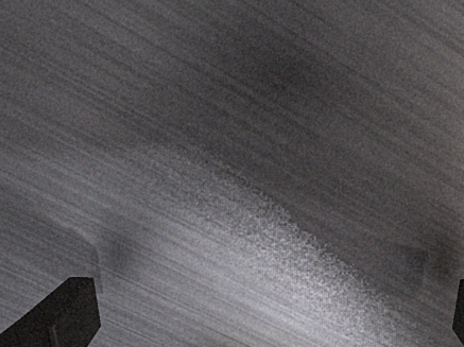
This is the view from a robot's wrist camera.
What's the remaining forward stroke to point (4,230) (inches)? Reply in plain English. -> Along where the gripper points, the separation between its tips and point (4,230) is 0.3 in.
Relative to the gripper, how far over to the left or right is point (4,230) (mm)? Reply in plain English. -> The side-to-side move that centers the gripper on point (4,230) is 69 mm to the left.
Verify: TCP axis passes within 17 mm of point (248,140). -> No
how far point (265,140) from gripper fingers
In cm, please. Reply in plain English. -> Measured from the fingertips, point (265,140) is 3.9 cm away.
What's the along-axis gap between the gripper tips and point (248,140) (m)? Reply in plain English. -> Along where the gripper points, the separation between its tips and point (248,140) is 0.007 m.
